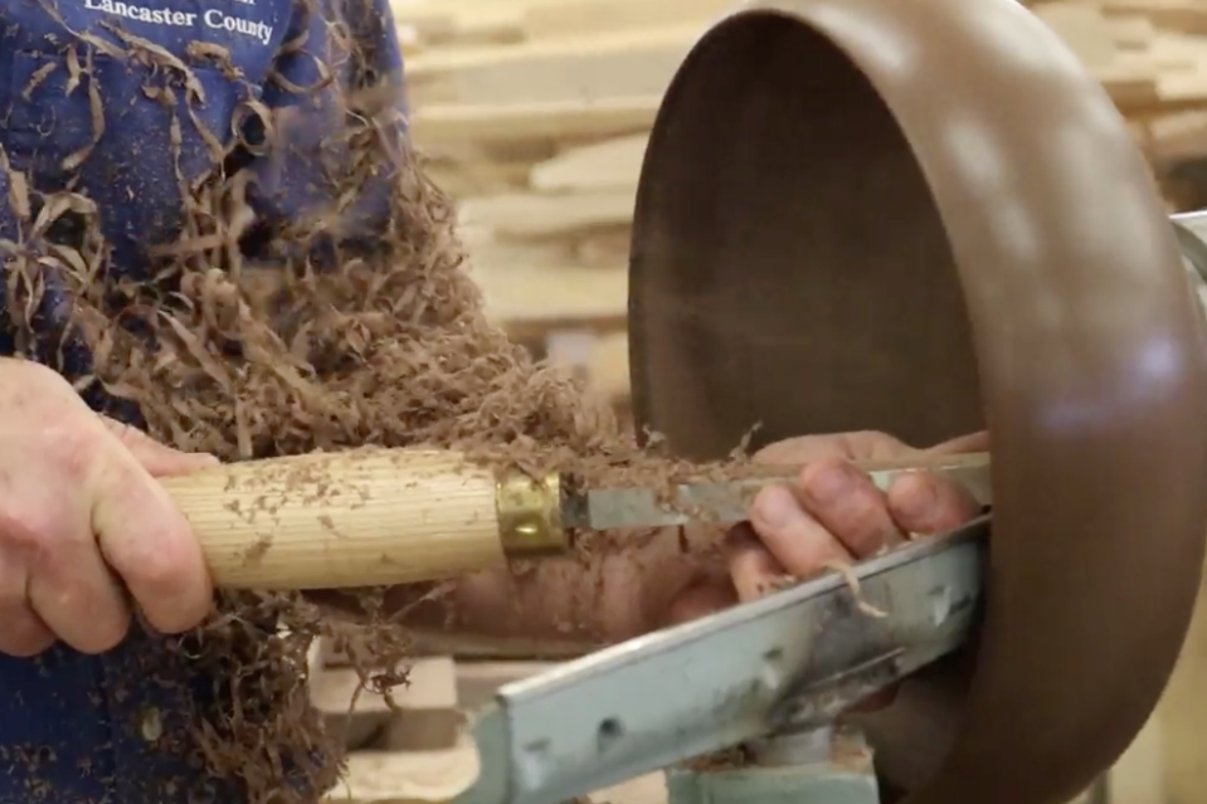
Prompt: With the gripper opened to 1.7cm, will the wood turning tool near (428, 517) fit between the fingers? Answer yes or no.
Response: No

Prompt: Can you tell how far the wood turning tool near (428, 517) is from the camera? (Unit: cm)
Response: 67.4cm

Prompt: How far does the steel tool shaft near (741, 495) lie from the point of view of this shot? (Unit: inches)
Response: 27.1in

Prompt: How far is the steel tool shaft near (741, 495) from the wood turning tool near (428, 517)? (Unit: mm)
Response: 99mm

